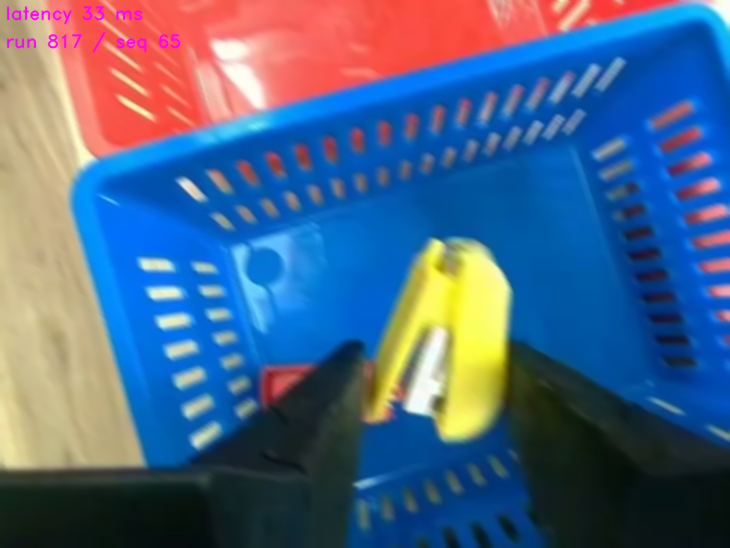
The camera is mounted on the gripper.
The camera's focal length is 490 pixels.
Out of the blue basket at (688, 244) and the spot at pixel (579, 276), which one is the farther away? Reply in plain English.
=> The spot at pixel (579, 276) is further away.
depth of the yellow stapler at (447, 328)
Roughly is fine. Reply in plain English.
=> About 10 cm.
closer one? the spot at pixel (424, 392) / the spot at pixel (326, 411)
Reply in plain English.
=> The spot at pixel (326, 411) is closer.
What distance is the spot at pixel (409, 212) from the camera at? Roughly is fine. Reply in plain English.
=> Maybe 16 cm.
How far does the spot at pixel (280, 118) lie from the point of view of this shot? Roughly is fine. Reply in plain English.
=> Roughly 10 cm.
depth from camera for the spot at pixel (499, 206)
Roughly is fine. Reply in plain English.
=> I'd estimate 16 cm.
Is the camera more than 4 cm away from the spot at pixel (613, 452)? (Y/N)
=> Y
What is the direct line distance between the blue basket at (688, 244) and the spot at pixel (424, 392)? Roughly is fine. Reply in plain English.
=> Around 9 cm.
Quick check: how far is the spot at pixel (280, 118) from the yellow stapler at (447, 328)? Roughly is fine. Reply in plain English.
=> I get 6 cm.
